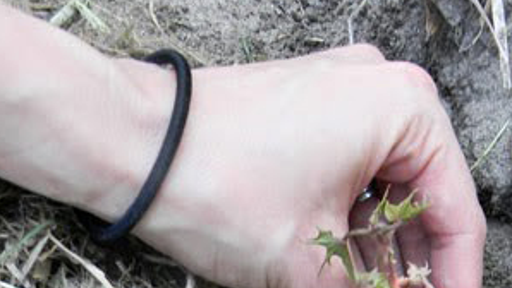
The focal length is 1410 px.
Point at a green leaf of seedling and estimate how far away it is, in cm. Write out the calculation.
Pixel: (399, 210)
Endpoints: (371, 216), (426, 204)
Size in pixels = √((426 − 371)² + (216 − 204)²) = 56 px
Actual size ≈ 1.7 cm
Depth = focal length × actual size / size in pixels = 1410 × 1.7 / 56 = 42.8 cm
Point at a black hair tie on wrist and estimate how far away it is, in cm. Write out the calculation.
Pixel: (162, 155)
Endpoints: (115, 240), (186, 60)
Size in pixels = √((186 − 115)² + (240 − 60)²) = 193 px
Actual size ≈ 6.1 cm
Depth = focal length × actual size / size in pixels = 1410 × 6.1 / 193 = 44.6 cm
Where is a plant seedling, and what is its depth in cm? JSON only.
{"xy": [396, 276], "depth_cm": 44.2}
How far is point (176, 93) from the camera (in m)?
0.454
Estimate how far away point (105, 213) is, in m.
0.452
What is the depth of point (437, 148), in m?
0.480
